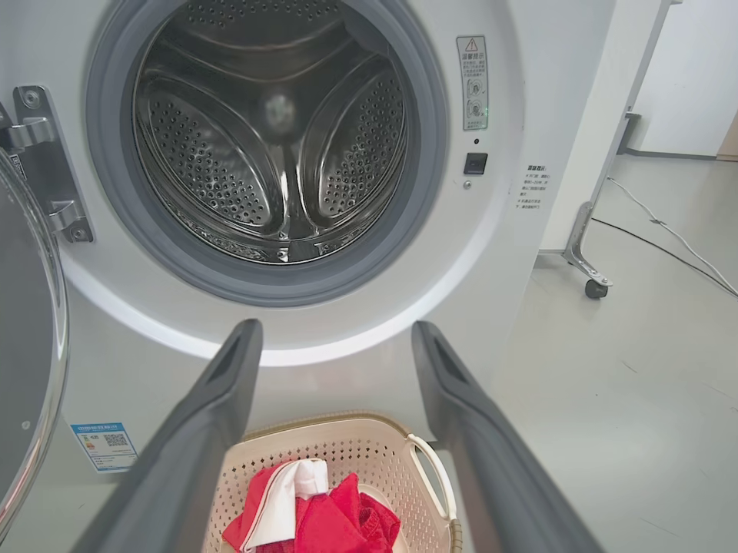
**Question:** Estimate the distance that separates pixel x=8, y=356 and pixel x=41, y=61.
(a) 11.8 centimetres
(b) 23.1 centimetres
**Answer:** (b) 23.1 centimetres

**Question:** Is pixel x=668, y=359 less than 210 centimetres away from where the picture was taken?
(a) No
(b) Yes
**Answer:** (b) Yes

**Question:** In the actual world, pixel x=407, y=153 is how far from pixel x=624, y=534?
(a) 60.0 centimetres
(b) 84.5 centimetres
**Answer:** (a) 60.0 centimetres

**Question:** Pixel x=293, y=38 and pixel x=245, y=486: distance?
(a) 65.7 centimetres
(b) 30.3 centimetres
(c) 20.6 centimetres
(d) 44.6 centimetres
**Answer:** (a) 65.7 centimetres

